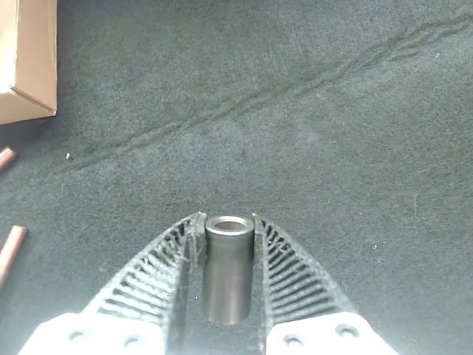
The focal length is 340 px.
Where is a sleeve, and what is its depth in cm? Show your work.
Pixel: (227, 284)
Edges: (203, 269), (252, 271)
Size in pixels = √((252 - 203)² + (271 - 269)²) = 49 px
Actual size ≈ 1.8 cm
Distance from the camera = focal length × actual size / size in pixels = 340 × 1.8 / 49 = 12.5 cm
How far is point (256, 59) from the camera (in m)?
0.22
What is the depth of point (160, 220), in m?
0.22
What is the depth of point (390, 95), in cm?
20.3
